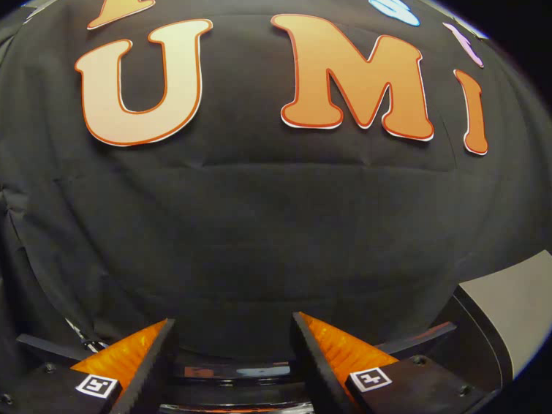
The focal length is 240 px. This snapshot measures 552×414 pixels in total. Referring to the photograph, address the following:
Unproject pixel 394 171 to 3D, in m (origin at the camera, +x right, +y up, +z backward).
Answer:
(0.275, 0.096, -0.484)

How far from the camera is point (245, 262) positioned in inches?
20.41

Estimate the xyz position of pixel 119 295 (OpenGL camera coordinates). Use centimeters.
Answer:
(-44.4, -29.3, -52.2)

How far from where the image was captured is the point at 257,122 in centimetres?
42.2

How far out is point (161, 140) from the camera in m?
0.414

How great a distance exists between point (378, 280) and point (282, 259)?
0.291 meters

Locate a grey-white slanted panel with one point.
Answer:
[518,303]

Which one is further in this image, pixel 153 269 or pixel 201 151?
pixel 153 269

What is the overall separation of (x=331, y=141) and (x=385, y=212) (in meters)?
0.227

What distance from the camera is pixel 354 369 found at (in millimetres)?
77

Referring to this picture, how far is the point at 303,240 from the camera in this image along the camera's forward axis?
514mm

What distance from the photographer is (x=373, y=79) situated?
401mm

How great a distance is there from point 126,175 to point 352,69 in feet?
1.814

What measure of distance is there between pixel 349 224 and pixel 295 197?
0.481 feet

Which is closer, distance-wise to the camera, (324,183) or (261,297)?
(324,183)

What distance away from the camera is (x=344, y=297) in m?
0.579

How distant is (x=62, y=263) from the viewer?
1.371 ft

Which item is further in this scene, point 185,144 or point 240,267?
point 240,267
